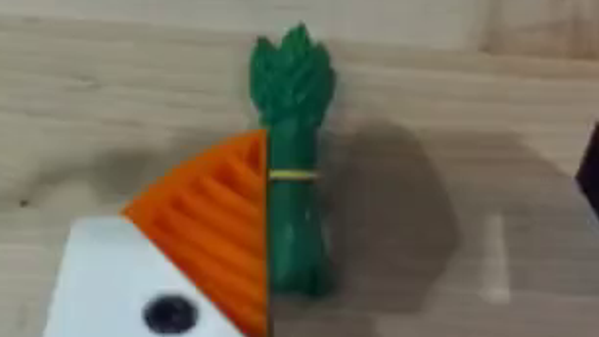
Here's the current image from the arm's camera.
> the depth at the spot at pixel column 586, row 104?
0.188 m
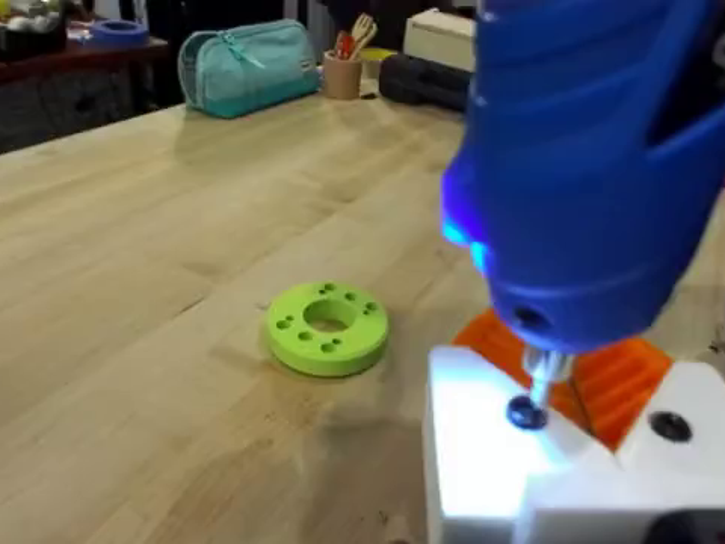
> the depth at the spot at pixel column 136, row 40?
1.318 m
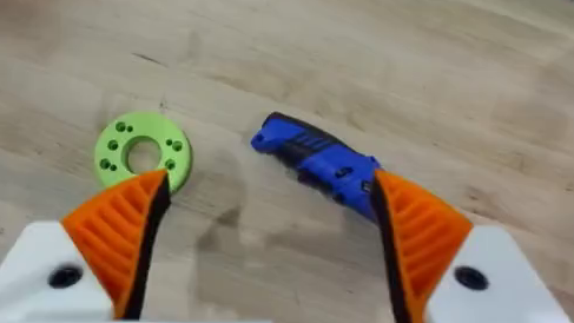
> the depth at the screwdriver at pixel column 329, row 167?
0.407 m
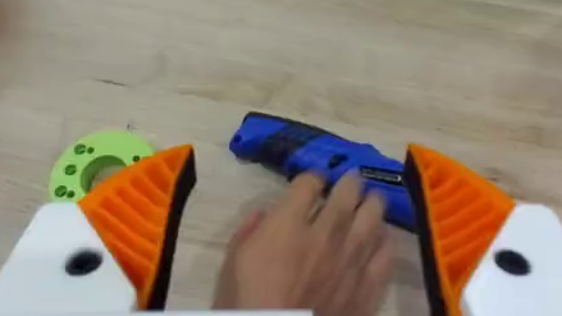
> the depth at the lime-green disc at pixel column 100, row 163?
0.406 m
